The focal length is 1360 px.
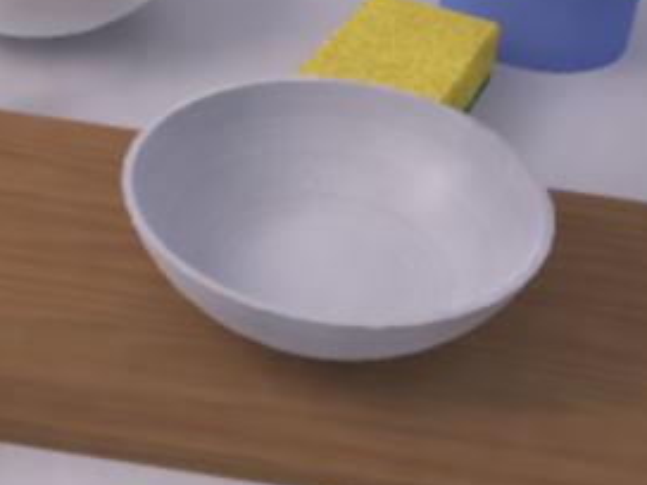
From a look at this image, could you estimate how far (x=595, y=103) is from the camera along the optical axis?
615 mm

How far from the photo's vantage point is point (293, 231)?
487mm

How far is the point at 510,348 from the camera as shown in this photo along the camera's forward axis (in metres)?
0.456

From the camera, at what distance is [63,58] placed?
0.595 meters

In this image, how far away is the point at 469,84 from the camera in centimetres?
57.6
